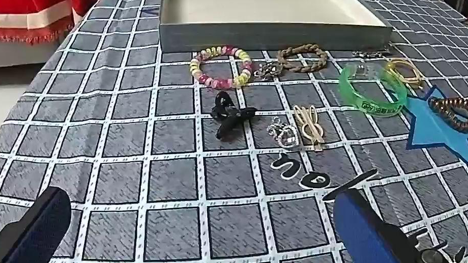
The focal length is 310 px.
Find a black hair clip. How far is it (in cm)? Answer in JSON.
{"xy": [226, 112], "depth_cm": 24.6}
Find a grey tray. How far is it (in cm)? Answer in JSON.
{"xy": [243, 9], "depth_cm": 43.9}
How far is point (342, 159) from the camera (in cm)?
22.1
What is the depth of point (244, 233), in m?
0.178
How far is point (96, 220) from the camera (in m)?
0.186
